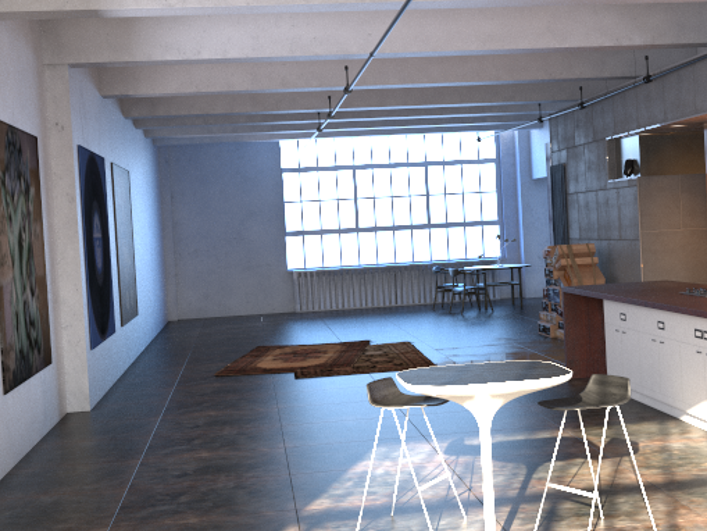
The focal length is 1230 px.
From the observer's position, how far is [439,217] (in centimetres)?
2610

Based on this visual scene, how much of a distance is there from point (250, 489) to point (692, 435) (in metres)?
3.33

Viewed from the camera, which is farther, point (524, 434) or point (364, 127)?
point (364, 127)

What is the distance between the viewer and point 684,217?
15499mm

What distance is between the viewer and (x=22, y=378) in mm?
10294

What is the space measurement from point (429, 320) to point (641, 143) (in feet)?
22.2

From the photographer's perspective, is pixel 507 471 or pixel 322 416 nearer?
pixel 507 471

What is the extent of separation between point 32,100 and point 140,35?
1.41 meters

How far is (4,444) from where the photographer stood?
372 inches

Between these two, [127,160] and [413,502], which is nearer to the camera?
[413,502]

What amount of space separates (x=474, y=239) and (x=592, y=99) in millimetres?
9160

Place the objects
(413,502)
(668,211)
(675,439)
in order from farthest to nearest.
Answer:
(668,211)
(675,439)
(413,502)

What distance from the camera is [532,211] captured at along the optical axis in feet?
84.5

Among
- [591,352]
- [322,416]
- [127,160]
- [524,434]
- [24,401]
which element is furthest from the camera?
[127,160]

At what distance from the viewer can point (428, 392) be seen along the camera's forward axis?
572cm

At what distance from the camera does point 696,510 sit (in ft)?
22.3

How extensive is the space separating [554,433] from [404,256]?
16576 millimetres

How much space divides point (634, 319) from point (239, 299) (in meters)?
15.7

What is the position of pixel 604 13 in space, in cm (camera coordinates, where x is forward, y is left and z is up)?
(1286, -266, 267)

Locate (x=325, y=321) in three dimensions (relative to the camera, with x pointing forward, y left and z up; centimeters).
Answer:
(2255, 50, -103)

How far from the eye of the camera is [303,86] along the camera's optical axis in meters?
15.5

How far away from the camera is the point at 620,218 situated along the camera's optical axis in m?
16.2

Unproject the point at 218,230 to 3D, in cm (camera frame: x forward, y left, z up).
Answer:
(2561, 276, 73)
